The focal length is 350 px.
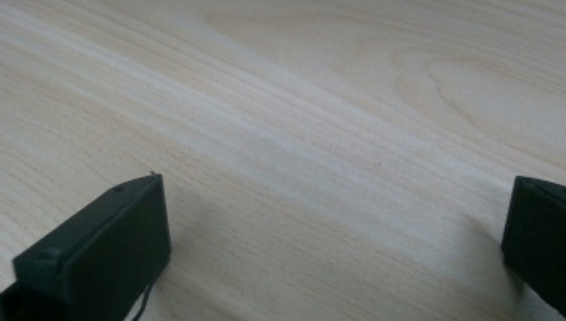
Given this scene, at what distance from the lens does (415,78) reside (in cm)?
12.3

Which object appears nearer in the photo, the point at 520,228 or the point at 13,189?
the point at 520,228

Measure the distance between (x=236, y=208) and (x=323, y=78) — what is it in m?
0.06

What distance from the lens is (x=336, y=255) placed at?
0.10 meters

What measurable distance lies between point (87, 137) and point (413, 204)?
106mm

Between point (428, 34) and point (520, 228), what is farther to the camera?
point (428, 34)

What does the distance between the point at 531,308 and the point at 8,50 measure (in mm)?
194

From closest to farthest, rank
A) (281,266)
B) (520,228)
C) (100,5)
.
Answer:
(520,228), (281,266), (100,5)

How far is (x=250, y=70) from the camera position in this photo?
128mm

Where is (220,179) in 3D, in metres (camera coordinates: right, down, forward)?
(-0.019, 0.006, 0.109)

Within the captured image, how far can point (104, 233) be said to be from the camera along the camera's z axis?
0.203ft

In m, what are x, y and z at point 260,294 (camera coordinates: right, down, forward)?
(-0.006, 0.035, 0.092)

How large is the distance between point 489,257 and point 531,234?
0.076 feet

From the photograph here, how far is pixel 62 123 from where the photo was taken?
0.400 feet

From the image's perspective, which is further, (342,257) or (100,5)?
(100,5)

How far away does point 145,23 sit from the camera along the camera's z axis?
143 mm

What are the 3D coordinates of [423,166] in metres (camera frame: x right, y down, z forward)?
(0.044, 0.002, 0.106)

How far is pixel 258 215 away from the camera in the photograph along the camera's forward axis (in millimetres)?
103

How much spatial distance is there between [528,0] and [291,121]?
11.3 cm

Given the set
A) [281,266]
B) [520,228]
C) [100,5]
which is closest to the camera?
[520,228]

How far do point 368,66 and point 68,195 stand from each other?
0.11 m

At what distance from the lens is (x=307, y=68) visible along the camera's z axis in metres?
0.13

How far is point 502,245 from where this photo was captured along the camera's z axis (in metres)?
0.09
